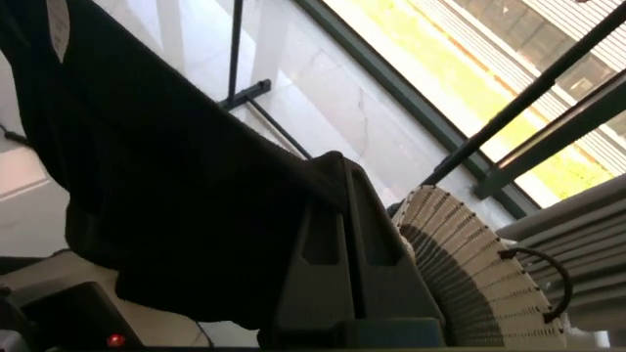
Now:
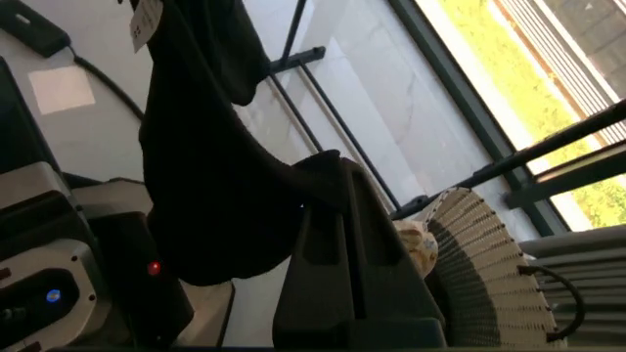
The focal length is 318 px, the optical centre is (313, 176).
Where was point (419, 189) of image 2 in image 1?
[394, 199]
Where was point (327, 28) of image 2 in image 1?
[271, 63]
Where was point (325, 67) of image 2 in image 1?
[275, 98]
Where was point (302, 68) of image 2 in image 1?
[251, 104]
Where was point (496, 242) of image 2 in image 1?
[472, 233]
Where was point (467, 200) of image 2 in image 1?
[434, 197]
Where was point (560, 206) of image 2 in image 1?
[526, 187]
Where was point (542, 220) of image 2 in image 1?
[514, 204]
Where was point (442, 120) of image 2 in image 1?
[398, 128]
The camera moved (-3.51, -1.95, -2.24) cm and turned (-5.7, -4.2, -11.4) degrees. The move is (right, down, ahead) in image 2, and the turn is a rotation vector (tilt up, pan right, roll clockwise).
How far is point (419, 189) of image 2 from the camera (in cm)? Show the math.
In image 1: (394, 199)
Lens distortion: small
With the camera's turn undone = (394, 199) rotated by (5.7, 4.2, 11.4) degrees = (416, 186)
Shift in x = 416 - 419 = -3 px, too small to triangulate
Depth ≈ 122.8 cm
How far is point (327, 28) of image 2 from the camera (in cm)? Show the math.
In image 1: (271, 63)
Lens distortion: small
With the camera's turn undone = (271, 63) rotated by (5.7, 4.2, 11.4) degrees = (320, 23)
Shift in x = 320 - 327 = -7 px, too small to triangulate
Depth ≈ 135.2 cm
